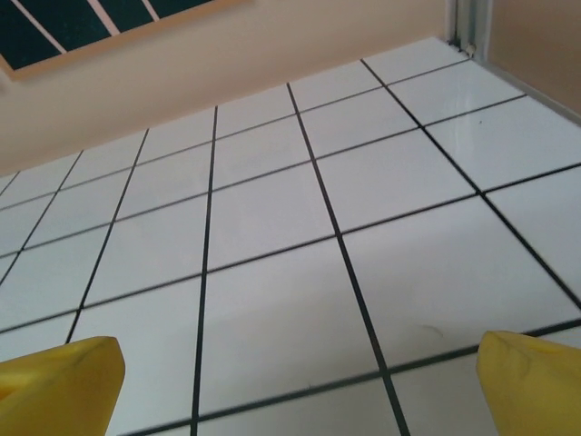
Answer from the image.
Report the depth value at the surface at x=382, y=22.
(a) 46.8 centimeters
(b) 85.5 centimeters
a
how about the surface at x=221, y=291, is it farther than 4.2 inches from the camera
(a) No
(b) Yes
b
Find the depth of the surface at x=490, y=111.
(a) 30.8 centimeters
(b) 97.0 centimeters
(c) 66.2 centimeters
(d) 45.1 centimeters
a
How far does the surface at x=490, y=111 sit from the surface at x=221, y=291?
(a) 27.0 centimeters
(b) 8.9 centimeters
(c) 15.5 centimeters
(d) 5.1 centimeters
a
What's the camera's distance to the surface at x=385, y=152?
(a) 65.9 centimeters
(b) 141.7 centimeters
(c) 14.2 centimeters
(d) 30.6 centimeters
d
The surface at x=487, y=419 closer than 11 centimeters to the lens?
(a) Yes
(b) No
b
